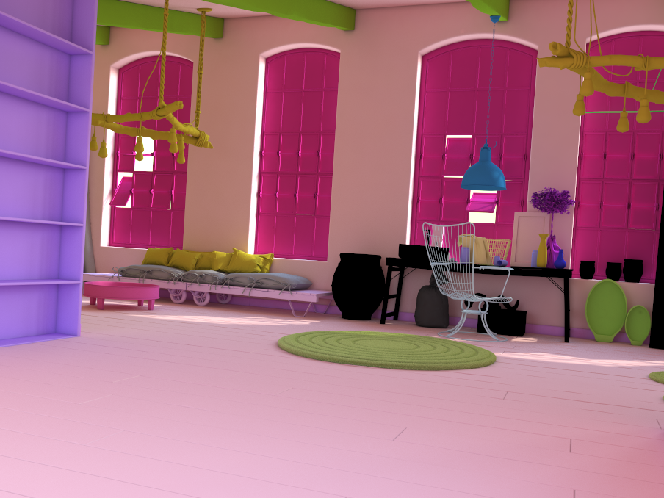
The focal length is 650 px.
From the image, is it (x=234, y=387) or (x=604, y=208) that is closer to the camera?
(x=234, y=387)

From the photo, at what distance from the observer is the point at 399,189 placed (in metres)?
8.60

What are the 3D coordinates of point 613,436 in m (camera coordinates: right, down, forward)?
(1.41, 0.94, 3.21)

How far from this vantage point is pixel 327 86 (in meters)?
9.24

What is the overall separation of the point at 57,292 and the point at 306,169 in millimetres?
4539

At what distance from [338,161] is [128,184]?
3667 millimetres

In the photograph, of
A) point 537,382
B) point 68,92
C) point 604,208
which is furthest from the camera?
point 604,208

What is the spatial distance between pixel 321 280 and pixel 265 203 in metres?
1.48

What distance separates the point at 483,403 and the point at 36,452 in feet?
7.92

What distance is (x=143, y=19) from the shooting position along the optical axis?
312 inches

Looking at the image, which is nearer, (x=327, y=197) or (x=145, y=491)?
(x=145, y=491)

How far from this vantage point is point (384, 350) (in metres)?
5.34

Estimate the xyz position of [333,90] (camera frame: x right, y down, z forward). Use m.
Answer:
(0.02, -2.22, 9.21)

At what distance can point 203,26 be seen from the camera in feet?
27.7

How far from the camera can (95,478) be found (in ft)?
7.35

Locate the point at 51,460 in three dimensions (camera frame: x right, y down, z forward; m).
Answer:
(-1.03, 0.78, 2.40)

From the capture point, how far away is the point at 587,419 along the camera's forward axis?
3558 millimetres

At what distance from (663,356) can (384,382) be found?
3.73 m

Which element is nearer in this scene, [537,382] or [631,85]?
[537,382]

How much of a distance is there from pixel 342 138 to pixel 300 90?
1079 millimetres

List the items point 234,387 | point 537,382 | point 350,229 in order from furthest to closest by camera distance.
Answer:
point 350,229 → point 537,382 → point 234,387

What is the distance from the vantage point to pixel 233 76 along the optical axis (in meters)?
9.53

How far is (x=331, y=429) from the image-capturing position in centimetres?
304
